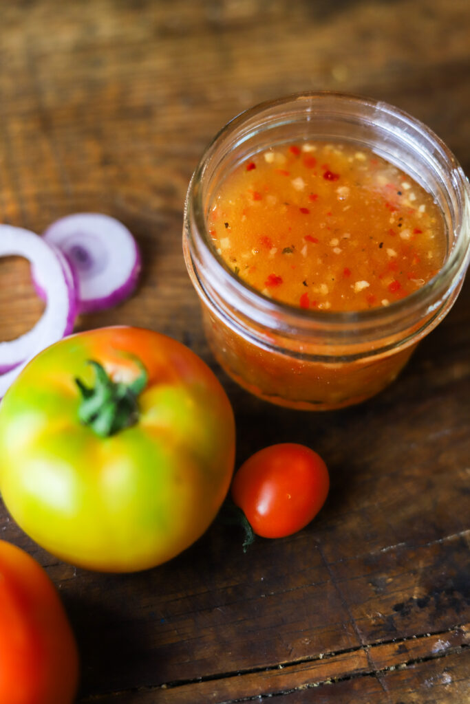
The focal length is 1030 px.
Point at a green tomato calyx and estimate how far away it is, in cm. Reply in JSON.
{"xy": [110, 401], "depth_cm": 24.7}
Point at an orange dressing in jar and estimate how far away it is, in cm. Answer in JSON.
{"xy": [326, 228], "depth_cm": 28.4}
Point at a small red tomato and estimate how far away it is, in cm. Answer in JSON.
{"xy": [281, 489], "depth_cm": 27.7}
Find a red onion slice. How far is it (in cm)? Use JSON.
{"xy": [97, 258], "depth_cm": 32.6}
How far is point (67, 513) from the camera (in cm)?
25.1
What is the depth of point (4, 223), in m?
0.33
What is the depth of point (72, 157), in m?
0.34
